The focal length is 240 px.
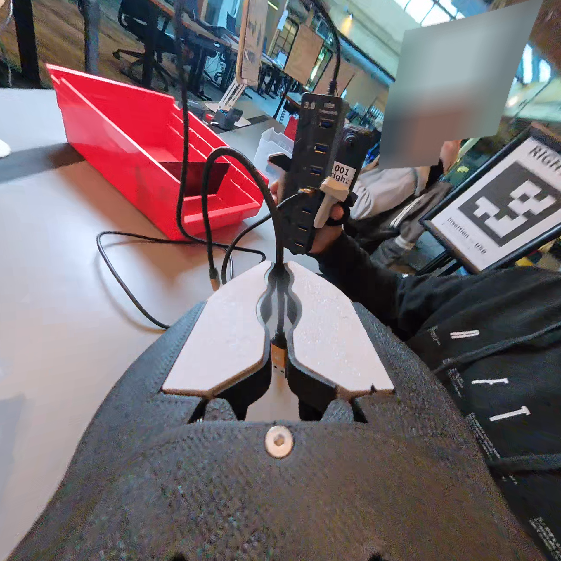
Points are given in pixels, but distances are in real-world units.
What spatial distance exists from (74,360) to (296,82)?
398.7 centimetres

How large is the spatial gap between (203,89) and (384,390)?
16.189ft

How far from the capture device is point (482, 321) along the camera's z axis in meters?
0.34

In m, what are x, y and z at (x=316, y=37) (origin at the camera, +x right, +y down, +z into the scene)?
(0.293, -1.973, 1.909)

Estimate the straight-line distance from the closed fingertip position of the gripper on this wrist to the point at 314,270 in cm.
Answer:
39.5

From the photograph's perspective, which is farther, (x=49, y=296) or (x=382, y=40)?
(x=382, y=40)

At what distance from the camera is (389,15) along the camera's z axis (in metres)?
4.02

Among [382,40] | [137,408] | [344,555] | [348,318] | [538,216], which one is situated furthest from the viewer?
[382,40]

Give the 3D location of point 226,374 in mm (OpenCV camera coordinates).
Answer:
(-16, 27, 67)

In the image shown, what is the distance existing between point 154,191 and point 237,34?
5300mm

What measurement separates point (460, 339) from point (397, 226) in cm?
75.9

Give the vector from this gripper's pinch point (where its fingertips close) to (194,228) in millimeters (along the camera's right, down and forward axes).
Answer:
(-133, -72, 221)

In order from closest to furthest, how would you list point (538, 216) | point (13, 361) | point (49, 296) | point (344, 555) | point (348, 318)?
point (344, 555), point (348, 318), point (13, 361), point (49, 296), point (538, 216)

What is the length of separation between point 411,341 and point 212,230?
15.90 inches

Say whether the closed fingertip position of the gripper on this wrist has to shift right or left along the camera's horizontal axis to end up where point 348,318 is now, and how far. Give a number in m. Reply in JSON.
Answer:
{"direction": "right", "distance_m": 0.025}

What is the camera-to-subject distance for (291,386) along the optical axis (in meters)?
0.08

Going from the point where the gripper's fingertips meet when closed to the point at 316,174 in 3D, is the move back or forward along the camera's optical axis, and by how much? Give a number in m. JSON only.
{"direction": "forward", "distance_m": 0.122}

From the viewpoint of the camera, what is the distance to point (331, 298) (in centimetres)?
9.8

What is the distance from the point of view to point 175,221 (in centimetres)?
33.9

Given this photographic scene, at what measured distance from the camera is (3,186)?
0.29 m

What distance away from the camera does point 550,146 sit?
1.776 ft

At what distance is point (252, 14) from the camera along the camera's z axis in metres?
0.84

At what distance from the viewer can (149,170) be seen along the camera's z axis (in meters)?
0.32

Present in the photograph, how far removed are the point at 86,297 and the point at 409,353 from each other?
0.31 m

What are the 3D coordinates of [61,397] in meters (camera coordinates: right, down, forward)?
(-0.182, 0.097, 0.196)

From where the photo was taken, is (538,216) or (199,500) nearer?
(199,500)

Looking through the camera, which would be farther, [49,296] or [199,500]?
[49,296]
